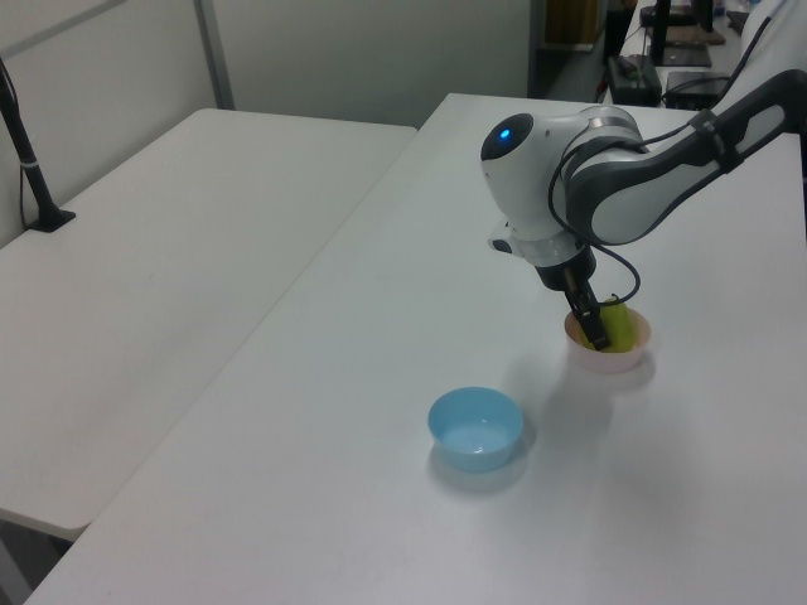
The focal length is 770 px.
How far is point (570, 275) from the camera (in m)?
0.957
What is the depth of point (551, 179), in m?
0.864
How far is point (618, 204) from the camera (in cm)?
77.3
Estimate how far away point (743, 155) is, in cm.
76.4
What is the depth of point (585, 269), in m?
0.961
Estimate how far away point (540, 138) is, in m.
0.840
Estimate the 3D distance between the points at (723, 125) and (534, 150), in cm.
19.2
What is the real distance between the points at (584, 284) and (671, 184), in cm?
22.6
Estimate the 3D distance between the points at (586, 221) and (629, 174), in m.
0.063
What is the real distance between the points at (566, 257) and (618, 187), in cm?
17.3
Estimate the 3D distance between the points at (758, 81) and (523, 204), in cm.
26.6
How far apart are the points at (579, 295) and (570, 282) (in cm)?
2.6
